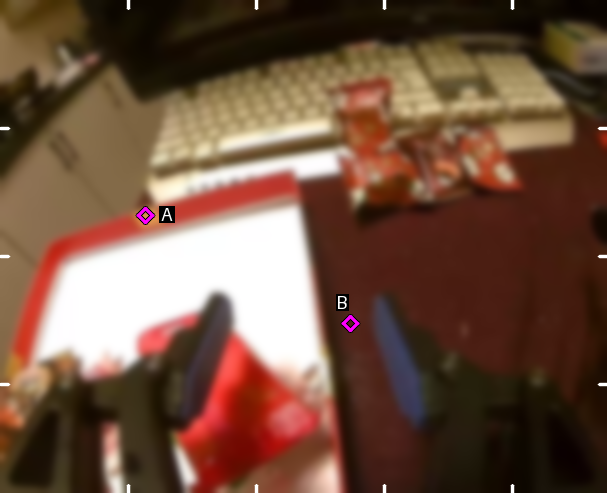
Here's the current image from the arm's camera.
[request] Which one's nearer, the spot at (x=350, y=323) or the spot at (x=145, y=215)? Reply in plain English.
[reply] The spot at (x=350, y=323) sits closer.
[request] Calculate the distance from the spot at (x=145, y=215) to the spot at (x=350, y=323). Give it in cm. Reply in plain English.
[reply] roughly 17.6 centimetres
